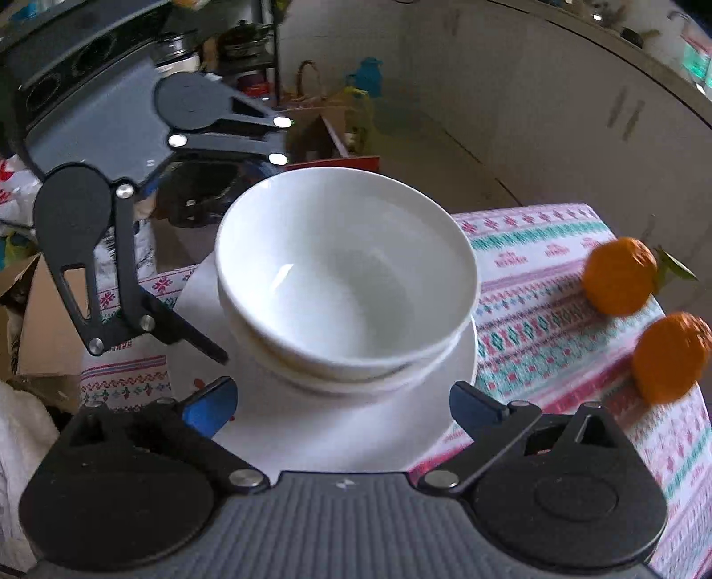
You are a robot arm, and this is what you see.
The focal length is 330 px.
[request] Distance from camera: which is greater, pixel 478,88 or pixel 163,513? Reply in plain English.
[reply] That would be pixel 478,88.
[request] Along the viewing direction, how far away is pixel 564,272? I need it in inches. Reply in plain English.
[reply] Pixel 564,272 sits about 11.0 inches away.
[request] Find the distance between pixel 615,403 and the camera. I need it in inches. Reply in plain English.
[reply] Estimated at 8.1 inches.
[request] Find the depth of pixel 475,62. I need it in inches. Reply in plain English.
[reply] It's 37.0 inches away.
